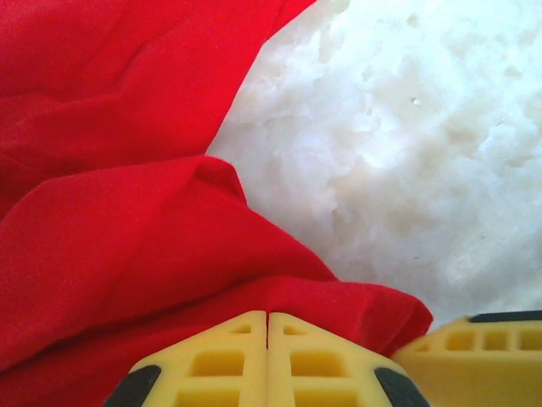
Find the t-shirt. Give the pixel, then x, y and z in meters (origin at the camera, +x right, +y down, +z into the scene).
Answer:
[122, 237], at (-0.044, 0.010, 0.101)

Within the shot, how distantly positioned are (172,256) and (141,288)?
0.013 metres

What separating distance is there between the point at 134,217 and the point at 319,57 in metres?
0.160

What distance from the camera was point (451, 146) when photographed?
219mm

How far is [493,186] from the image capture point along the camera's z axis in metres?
0.220

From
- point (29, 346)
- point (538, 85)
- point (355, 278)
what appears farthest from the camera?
point (538, 85)

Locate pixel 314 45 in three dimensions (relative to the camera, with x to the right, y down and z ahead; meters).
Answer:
(0.027, -0.098, 0.213)

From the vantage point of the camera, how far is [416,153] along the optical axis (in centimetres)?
21.4

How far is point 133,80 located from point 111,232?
0.095 meters

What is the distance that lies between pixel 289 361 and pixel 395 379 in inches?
0.77

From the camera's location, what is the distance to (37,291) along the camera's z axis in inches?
3.62

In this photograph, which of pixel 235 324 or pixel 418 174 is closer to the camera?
pixel 235 324

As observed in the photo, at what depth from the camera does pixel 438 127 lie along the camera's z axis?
8.66 inches

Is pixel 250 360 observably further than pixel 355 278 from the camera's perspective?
No

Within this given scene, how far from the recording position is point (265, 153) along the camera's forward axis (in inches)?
7.69

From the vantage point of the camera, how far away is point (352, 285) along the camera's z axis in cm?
13.2

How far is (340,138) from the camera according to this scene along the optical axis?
0.206m

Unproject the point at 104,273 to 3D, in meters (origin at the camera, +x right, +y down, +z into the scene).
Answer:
(-0.048, 0.020, 0.098)
